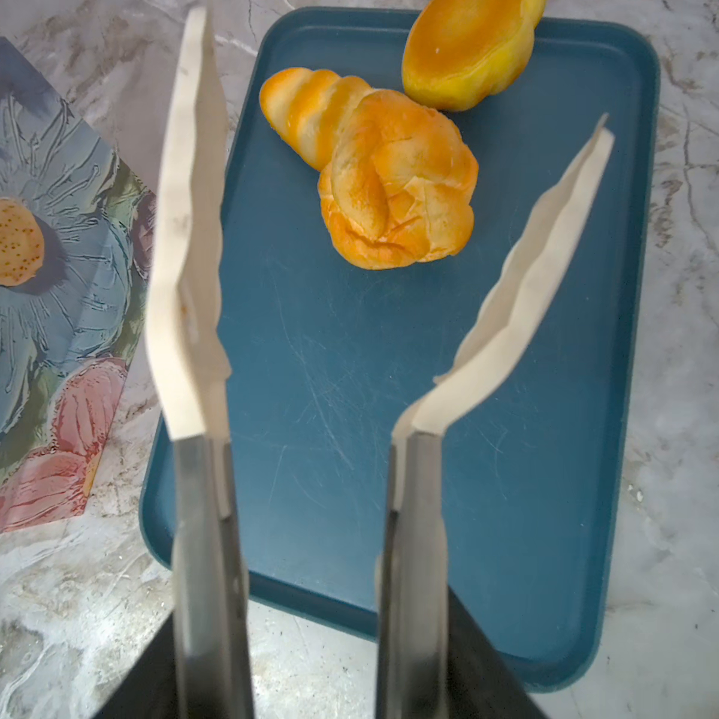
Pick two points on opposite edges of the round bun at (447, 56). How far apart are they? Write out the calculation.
Actual span ≈ 7.3 cm
Edge pixels: (403, 56), (530, 56)
Apparent span = 530 - 403 = 127 px
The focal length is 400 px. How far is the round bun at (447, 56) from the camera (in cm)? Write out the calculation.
Depth = focal length * actual span / apparent span = 400 * 7.3 / 127 = 23.0 cm
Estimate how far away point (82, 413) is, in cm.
25.6
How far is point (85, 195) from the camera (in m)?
0.22
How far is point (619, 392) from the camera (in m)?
0.23
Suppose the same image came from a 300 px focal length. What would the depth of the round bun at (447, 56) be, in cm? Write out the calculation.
Depth = focal length * actual span / apparent span = 300 * 7.3 / 127 = 17.2 cm
